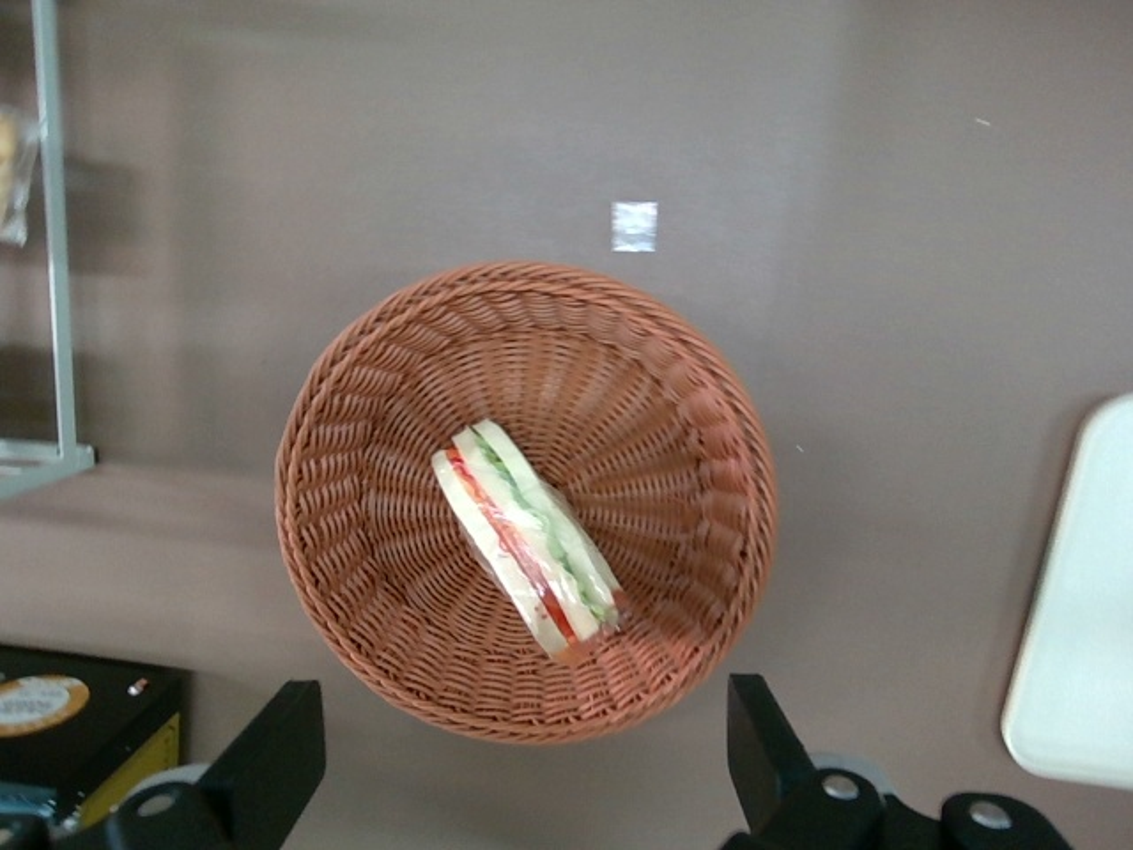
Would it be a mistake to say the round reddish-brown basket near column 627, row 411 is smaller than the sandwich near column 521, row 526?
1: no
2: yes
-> 2: yes
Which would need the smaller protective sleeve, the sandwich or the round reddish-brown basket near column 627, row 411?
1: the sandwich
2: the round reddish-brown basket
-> 1: the sandwich
